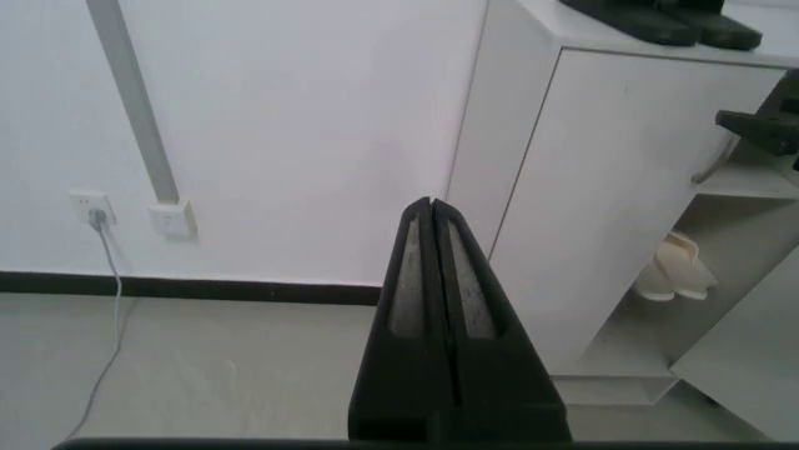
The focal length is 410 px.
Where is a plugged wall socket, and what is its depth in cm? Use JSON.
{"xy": [170, 216], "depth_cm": 86.5}
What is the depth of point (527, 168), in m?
0.522
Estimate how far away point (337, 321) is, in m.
1.074
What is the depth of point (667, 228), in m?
0.618
